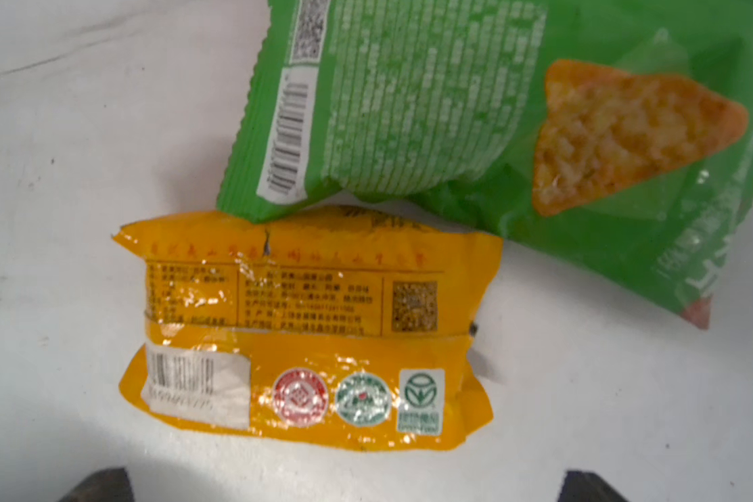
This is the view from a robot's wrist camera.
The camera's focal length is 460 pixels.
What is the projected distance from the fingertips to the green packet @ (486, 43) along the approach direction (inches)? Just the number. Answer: 1.5
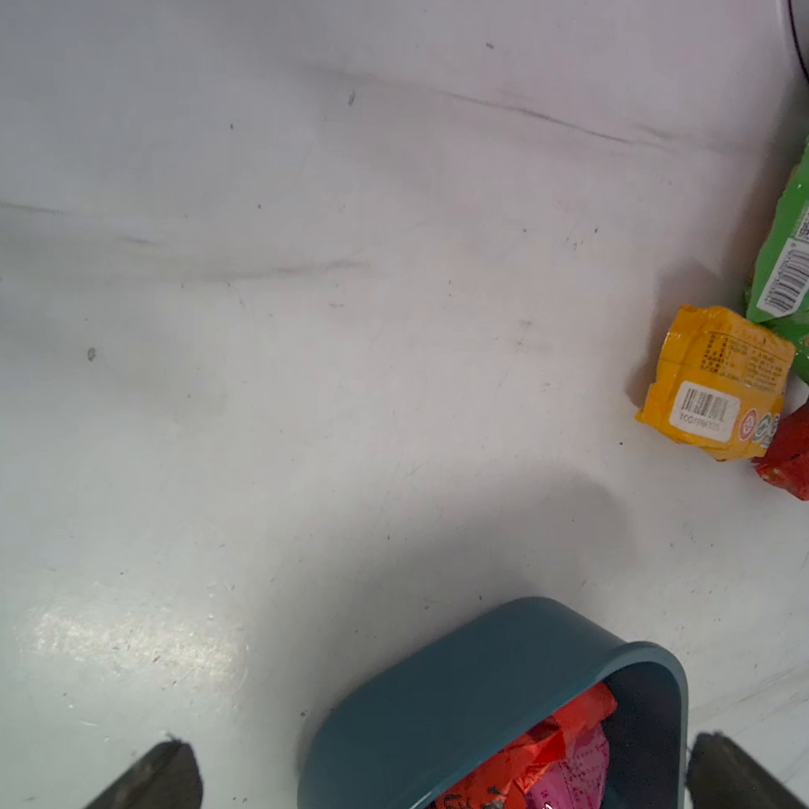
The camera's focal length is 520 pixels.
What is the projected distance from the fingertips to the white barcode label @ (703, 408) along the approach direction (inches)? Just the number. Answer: 5.9
